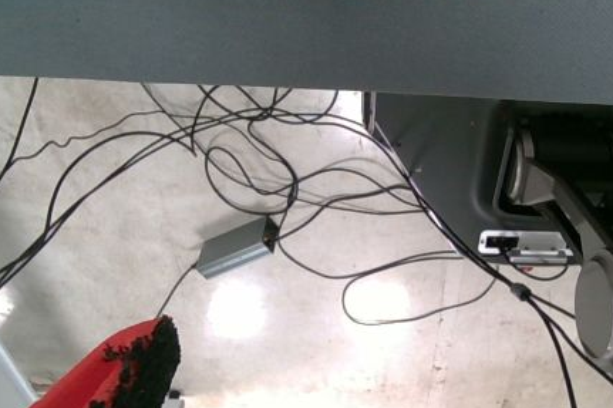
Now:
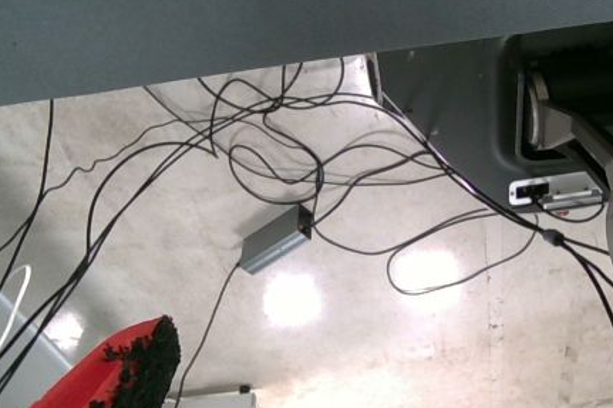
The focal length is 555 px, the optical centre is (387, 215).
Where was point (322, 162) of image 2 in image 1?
[298, 179]
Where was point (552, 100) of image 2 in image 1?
[537, 159]
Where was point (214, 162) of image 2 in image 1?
[190, 160]
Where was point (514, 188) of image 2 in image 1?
[484, 236]
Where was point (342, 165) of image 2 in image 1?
[317, 185]
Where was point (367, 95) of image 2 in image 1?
[356, 122]
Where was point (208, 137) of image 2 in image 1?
[190, 134]
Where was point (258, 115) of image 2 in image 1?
[244, 122]
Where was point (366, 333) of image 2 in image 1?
[310, 356]
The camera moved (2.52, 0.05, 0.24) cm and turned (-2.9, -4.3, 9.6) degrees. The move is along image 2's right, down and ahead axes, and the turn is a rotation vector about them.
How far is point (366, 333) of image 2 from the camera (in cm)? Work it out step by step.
Same point in image 1: (310, 356)
Lens distortion: small
Corrected for the turn = (310, 356) rotated by (2.9, 4.3, -9.6) degrees = (374, 333)
Shift in x = 374 − 366 = 8 px, too small to triangulate
Depth by eye ≈ 186.9 cm
